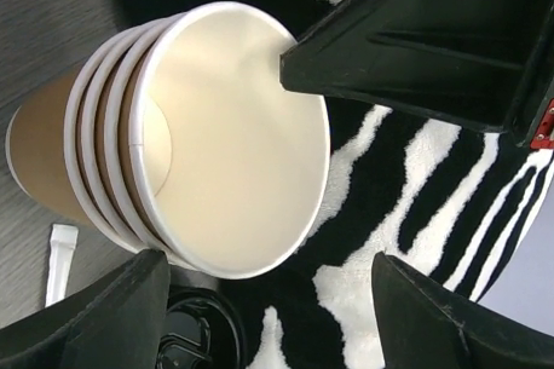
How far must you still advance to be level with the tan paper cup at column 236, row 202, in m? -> 0.042 m
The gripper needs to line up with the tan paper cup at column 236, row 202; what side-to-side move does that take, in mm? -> 14 mm left
